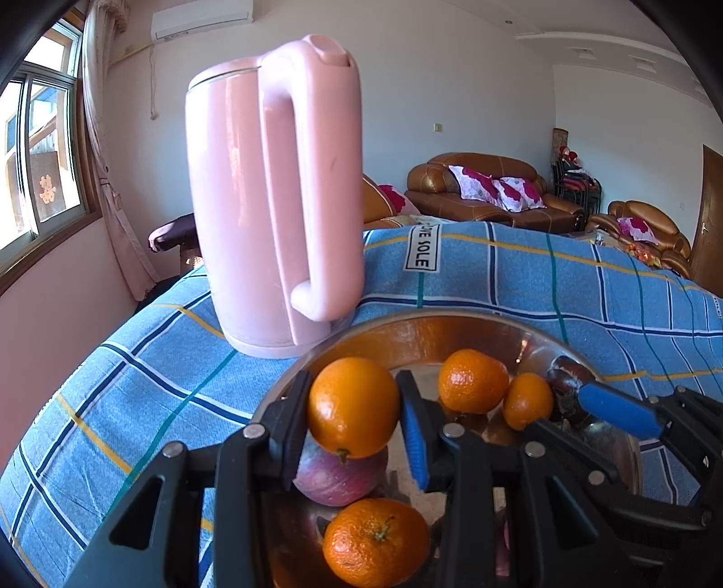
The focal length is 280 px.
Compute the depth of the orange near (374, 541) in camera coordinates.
roughly 8.1 centimetres

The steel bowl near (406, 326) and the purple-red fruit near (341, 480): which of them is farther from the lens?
the steel bowl

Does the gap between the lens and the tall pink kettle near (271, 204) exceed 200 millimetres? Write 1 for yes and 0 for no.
0

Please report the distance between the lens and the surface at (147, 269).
roughly 163.9 centimetres

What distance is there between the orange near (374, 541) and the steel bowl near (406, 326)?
roughly 14.7 centimetres

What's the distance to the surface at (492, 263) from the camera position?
roughly 26.6 centimetres

